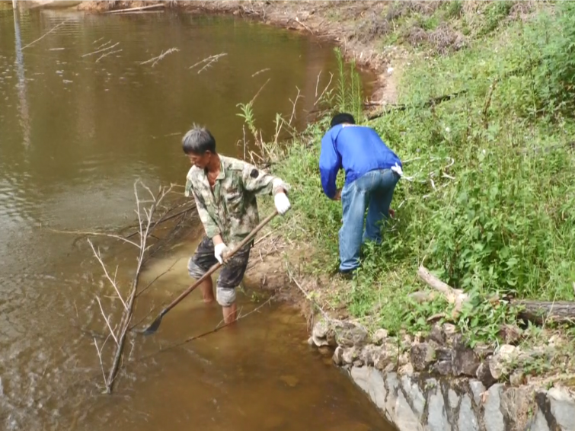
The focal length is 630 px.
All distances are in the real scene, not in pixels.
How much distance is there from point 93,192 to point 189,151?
3864 mm

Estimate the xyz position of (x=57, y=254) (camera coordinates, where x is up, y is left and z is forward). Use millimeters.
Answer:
(-377, 2211, 6039)

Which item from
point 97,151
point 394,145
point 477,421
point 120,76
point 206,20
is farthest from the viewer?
point 206,20

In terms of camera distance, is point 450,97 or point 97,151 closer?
point 450,97

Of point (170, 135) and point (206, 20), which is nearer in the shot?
point (170, 135)

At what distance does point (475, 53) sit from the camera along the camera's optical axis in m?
9.70

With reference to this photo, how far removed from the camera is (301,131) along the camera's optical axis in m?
9.42

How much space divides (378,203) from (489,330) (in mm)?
1499

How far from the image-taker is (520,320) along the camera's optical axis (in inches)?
137

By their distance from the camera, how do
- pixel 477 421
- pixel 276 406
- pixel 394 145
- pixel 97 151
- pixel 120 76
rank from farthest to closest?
pixel 120 76 > pixel 97 151 > pixel 394 145 > pixel 276 406 > pixel 477 421

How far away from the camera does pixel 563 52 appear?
5690 millimetres

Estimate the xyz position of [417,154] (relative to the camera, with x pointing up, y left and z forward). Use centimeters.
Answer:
(55, -118, 565)

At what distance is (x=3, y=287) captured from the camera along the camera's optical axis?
17.8 feet

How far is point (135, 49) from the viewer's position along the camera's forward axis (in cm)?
1537

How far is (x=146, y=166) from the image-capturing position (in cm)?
831

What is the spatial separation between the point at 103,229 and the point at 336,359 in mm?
3333

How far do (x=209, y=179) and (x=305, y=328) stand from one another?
1366 mm

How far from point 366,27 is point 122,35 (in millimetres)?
6712

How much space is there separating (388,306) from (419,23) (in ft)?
33.6

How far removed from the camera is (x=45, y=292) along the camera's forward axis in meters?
5.37

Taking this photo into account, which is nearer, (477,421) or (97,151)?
(477,421)

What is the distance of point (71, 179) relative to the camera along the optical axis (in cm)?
789

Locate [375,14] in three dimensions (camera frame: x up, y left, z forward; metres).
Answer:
(4.82, -2.12, 15.01)
